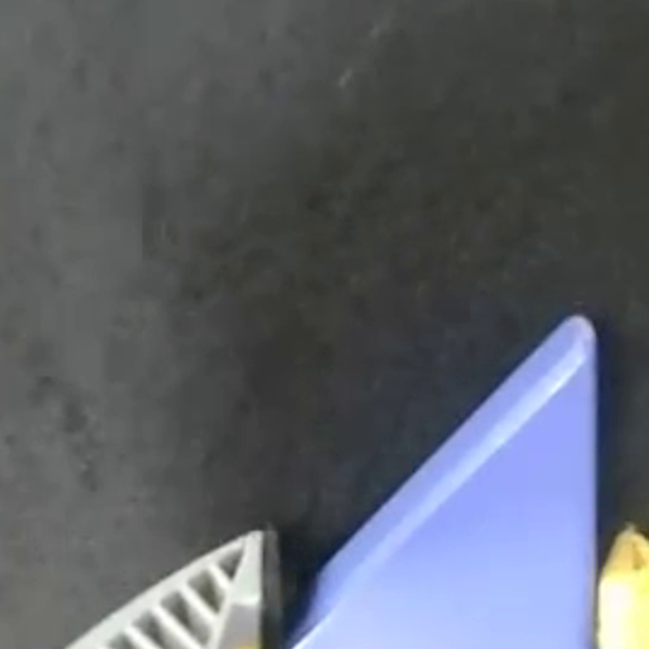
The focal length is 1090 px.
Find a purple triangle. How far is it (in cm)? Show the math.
Location: (483, 609)
Opposite edges: (310, 600), (592, 600)
Apparent span = 592 − 310 = 282 px
True span ≈ 2.7 cm
Distance from the camera = focal length × true span / apparent span = 1090 × 2.7 / 282 = 10.4 cm
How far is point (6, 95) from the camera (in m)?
0.09
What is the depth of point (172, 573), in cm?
11.1
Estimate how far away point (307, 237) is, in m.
0.10
